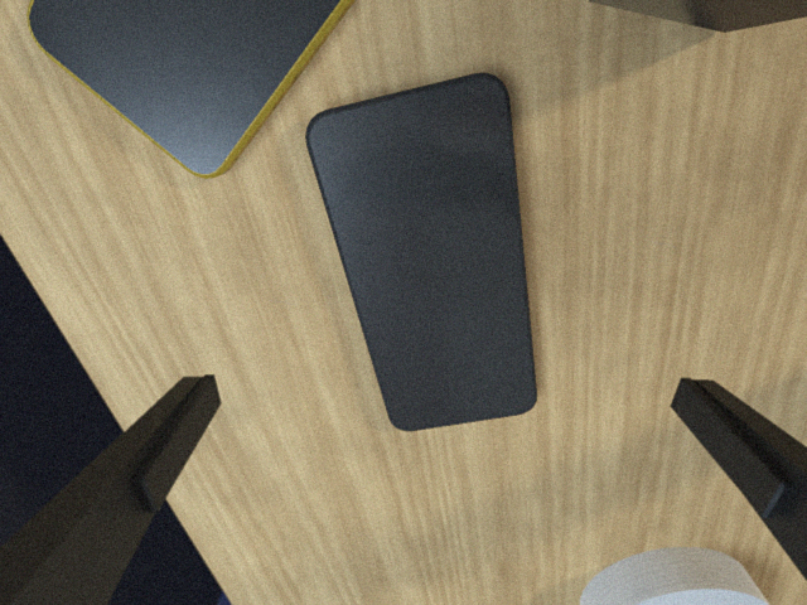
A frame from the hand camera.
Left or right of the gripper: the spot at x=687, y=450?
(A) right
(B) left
(A)
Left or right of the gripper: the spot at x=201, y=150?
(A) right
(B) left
(B)
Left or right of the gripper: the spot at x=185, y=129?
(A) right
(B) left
(B)
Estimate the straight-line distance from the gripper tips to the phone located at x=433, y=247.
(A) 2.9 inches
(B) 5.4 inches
(A)
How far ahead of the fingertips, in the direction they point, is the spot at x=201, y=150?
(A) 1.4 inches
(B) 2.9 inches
(B)
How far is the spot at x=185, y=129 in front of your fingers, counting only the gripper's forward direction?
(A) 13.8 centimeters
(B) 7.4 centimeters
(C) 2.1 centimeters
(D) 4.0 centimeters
(B)
